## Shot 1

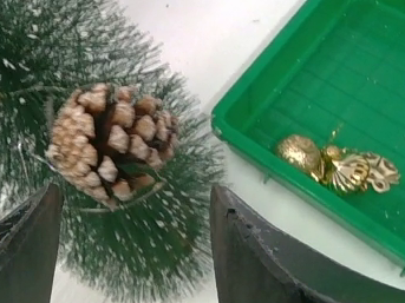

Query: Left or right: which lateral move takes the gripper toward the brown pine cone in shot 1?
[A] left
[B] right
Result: A
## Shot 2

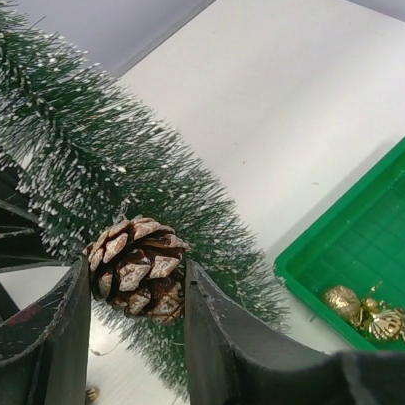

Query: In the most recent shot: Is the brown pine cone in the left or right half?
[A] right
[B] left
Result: B
